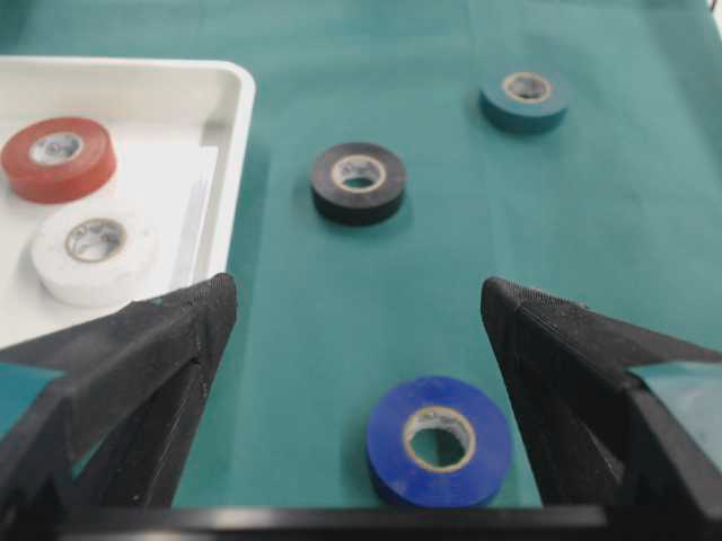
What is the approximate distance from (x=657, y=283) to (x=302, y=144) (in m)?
0.27

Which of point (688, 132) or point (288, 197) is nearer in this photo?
point (288, 197)

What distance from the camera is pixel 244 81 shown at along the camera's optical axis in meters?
0.52

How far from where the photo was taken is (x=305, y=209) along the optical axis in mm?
500

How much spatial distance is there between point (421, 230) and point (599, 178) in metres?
0.15

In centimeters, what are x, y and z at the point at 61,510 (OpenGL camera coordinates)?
(-3.5, -3.0, -8.6)

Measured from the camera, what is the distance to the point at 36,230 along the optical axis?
477 mm

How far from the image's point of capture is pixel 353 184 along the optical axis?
20.25 inches

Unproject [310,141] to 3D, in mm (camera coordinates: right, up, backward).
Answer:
(-30, 94, -546)

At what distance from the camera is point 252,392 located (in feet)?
1.32

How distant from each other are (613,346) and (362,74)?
0.52 meters

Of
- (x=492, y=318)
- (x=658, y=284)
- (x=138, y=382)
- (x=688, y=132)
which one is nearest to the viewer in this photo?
(x=138, y=382)

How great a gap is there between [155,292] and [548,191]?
283 mm

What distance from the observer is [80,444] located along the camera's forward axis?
0.297 feet

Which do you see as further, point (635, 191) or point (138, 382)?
point (635, 191)

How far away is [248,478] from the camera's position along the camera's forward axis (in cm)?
37.1

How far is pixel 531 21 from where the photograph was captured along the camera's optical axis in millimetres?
666

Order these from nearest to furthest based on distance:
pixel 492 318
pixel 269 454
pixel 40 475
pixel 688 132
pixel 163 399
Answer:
pixel 40 475 → pixel 163 399 → pixel 492 318 → pixel 269 454 → pixel 688 132

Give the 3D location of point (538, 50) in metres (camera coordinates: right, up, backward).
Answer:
(0.168, 0.191, -0.636)

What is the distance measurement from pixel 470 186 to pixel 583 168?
90mm

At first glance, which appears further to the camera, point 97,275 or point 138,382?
point 97,275

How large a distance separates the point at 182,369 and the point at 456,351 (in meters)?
0.30

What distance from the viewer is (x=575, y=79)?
60.9 centimetres
